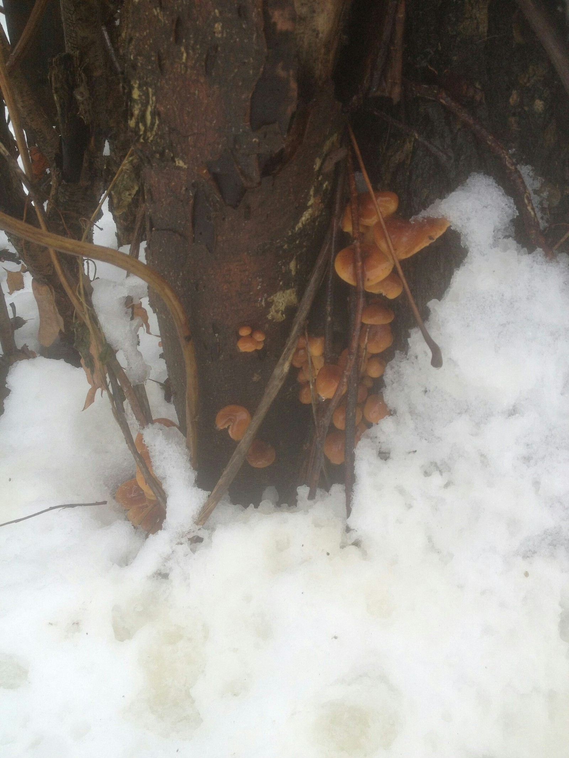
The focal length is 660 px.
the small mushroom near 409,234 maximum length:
4 cm.
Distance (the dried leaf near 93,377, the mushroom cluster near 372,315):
25 cm.
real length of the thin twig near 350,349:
23 cm.
